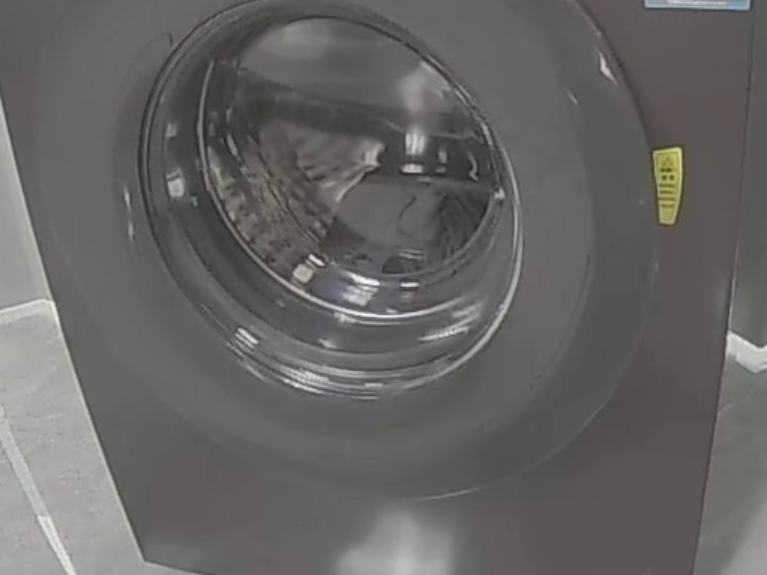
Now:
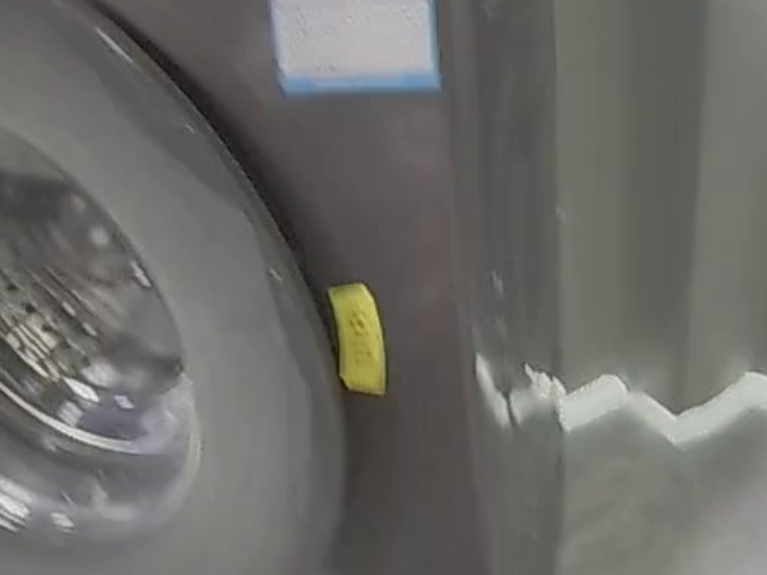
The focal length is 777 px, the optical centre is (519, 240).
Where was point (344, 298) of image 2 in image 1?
[664, 157]
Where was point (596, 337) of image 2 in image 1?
hidden
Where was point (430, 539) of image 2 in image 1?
[679, 351]
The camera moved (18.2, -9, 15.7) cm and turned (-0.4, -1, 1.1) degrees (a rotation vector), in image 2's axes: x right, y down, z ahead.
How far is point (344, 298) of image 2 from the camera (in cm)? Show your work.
Same point in image 1: (664, 157)
Lens distortion: small
Without the rotation = (664, 157) rotated by (0.4, 1, -1.1) degrees = (677, 148)
Parallax in x = 677 - 344 = 333 px
Pixels from centre = 677 - 519 = 158 px
Depth = (focal length · move right - pixels from centre · move ahead) / parallax = (777 · 18.2 - 158 · 15.7) / 333 = (14141.4 - 2480.6) / 333 = 11660.8 / 333 = 35.0 cm
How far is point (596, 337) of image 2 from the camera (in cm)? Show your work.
Same point in image 1: hidden, so can't triangulate
Depth by eye ≈ 102.5 cm
